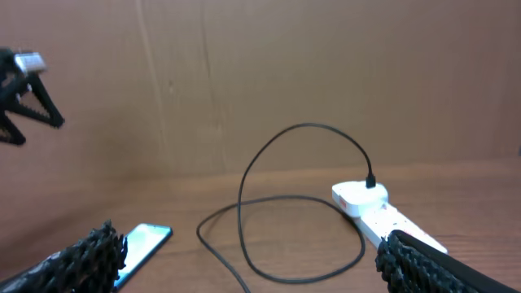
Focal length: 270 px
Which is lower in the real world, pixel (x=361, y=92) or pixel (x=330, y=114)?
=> Pixel (x=330, y=114).
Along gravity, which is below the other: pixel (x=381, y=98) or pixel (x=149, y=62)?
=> Pixel (x=381, y=98).
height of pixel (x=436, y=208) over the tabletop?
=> 0.0 cm.
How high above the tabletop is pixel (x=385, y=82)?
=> 18.5 cm.
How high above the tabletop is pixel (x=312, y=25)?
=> 31.5 cm.
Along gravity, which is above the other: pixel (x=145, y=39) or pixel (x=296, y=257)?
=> Pixel (x=145, y=39).
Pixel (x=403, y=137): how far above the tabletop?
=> 5.9 cm.
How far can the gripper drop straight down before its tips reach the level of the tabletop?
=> 21.3 cm.
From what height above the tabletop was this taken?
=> 27.7 cm.
